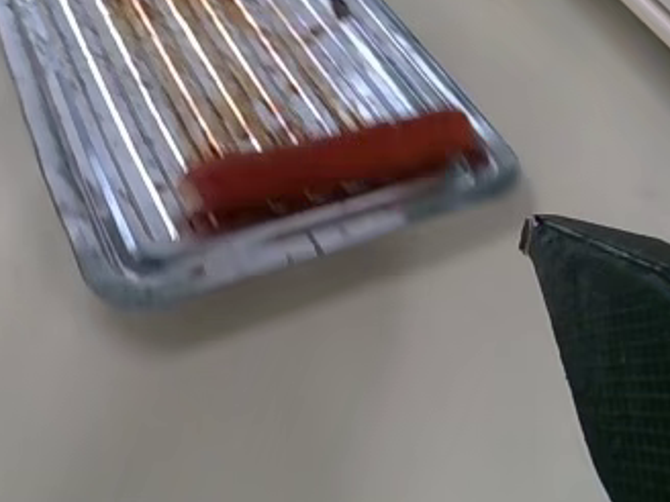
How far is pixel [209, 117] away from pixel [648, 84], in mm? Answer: 186 millimetres
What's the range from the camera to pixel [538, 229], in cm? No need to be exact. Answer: 11 centimetres
